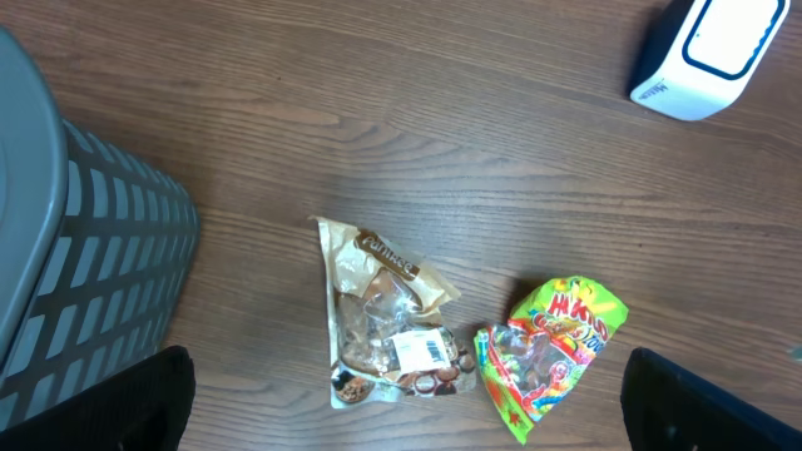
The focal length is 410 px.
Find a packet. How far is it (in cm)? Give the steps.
Position in the image: (535, 352)
Endpoints: (493, 397), (593, 281)
Span in pixels = √((593 - 493)² + (397 - 281)²) = 153 px
True span ≈ 15.5 cm
Depth = focal length × true span / span in pixels = 410 × 15.5 / 153 = 41.5 cm
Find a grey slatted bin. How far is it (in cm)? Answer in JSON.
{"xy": [98, 217], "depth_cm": 21.0}
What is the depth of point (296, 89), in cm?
42.2
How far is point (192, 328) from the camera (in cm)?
41.0
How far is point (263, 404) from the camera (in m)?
0.416
